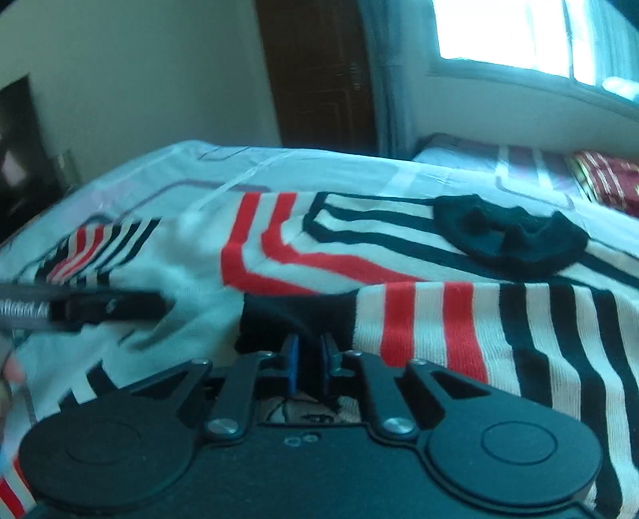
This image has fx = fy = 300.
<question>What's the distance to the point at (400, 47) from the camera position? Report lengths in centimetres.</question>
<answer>124.0 cm or so.</answer>
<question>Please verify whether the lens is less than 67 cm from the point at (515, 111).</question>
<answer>Nope.</answer>
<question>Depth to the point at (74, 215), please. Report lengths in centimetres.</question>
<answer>Estimated at 45.1 cm.</answer>
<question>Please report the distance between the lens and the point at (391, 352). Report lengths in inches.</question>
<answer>The camera is 6.1 in from the point at (391, 352).</answer>
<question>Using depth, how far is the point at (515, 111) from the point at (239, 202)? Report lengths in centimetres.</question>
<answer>Looks like 164.9 cm.</answer>
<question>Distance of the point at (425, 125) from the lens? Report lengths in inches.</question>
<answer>60.0 in, roughly.</answer>
